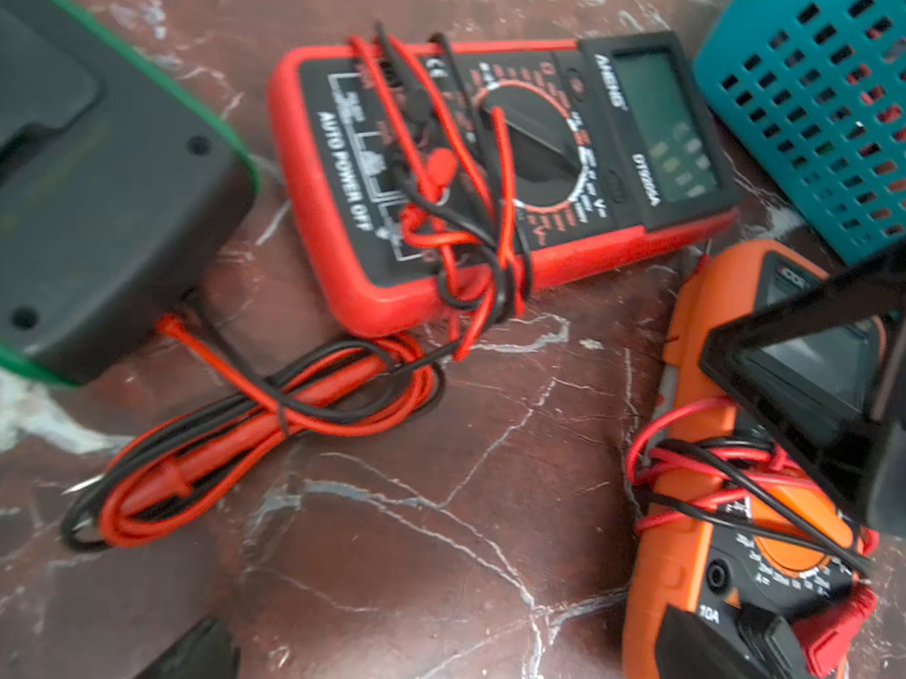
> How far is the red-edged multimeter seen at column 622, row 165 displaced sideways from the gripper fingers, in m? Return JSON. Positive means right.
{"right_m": 0.069}
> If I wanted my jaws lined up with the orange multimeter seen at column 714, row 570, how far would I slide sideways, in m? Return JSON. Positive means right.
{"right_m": 0.088}
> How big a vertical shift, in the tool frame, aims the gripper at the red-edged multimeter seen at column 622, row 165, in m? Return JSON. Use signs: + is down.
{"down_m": -0.080}
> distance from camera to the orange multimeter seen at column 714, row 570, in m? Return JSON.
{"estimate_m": 0.145}
